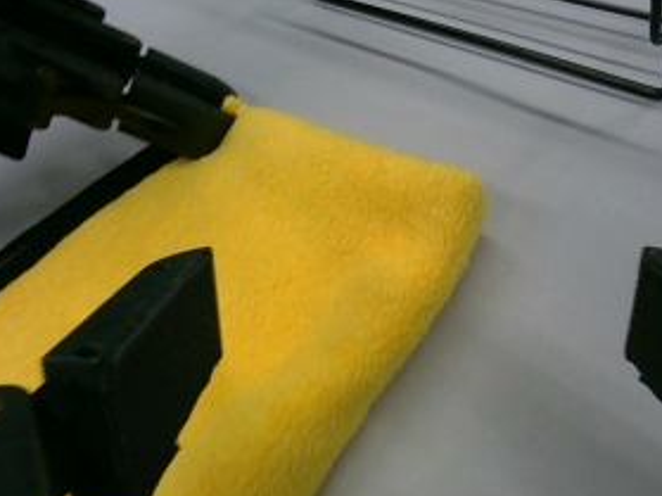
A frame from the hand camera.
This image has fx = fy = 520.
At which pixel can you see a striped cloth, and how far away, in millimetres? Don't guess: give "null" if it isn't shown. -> null
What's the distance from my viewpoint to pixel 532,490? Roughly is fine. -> 125 millimeters.
